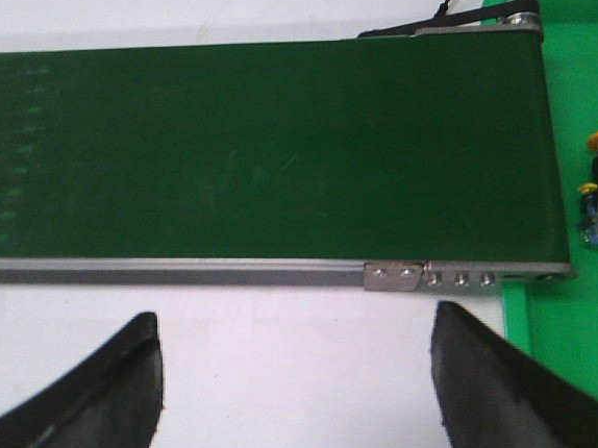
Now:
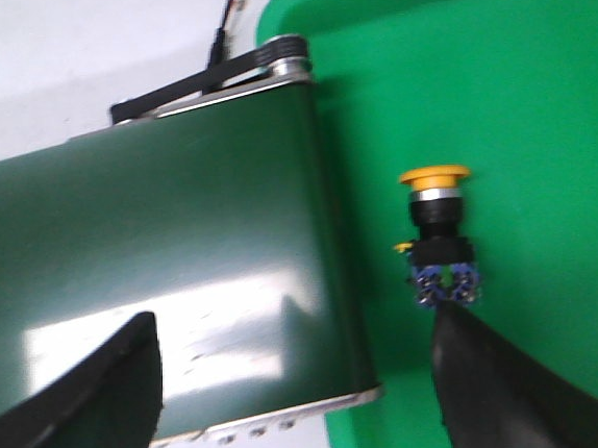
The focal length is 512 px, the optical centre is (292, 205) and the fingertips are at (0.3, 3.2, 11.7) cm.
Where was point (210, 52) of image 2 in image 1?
[436, 16]
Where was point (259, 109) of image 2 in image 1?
[497, 44]
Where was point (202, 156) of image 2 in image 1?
[445, 68]
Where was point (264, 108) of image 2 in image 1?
[501, 44]
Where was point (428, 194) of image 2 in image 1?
out of view
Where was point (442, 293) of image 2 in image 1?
out of view
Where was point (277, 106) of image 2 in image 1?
[512, 44]
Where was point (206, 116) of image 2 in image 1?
[453, 41]
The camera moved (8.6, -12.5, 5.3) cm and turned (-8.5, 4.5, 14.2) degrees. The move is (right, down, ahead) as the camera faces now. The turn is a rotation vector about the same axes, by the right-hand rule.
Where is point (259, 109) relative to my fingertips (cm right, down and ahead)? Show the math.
Same point in image 1: (497, 44)
Lens distortion: small
Without the rotation = (497, 44) rotated by (8.5, -4.5, -14.2) degrees = (407, -82)
Disparity in y = -82 - 109 = -191 px
Pixels from centre = -82 - 205 = -287 px
Depth = (focal length × move down - pixels from centre × move ahead) / disparity = (512 × (-12.5) - (-287) × 5.3) / (-191) = (-6400 - (-1521.1)) / (-191) = -4878.9 / (-191) = 25.5 cm
Right of the camera = (x - centre x) × depth / focal length = (259 - 292) × 25.5 / 512 = -1.6 cm
Down from the camera = (y - centre y) × depth / focal length = (109 - 205) × 25.5 / 512 = -4.8 cm
Offset = (right, down, depth) - fingertips = (-1.6, -4.8, 25.5) - (0.3, 3.2, 11.7) = (-1.9, -8.0, 13.8) cm
Is that point where the fingertips would close? no
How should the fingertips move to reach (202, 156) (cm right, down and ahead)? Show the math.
Same point in image 1: (445, 68)
Lens distortion: small
Without the rotation = (445, 68) rotated by (8.5, -4.5, -14.2) degrees = (361, -44)
Disparity in y = -44 - 156 = -200 px
Pixels from centre = -44 - 205 = -249 px
Depth = (focal length × move down - pixels from centre × move ahead) / disparity = (512 × (-12.5) - (-249) × 5.3) / (-200) = (-6400 - (-1319.7)) / (-200) = -5080.3 / (-200) = 25.4 cm
Right of the camera = (x - centre x) × depth / focal length = (202 - 292) × 25.4 / 512 = -4.5 cm
Down from the camera = (y - centre y) × depth / focal length = (156 - 205) × 25.4 / 512 = -2.4 cm
Offset = (right, down, depth) - fingertips = (-4.5, -2.4, 25.4) - (0.3, 3.2, 11.7) = (-4.8, -5.6, 13.7) cm
Is that point where the fingertips would close? no
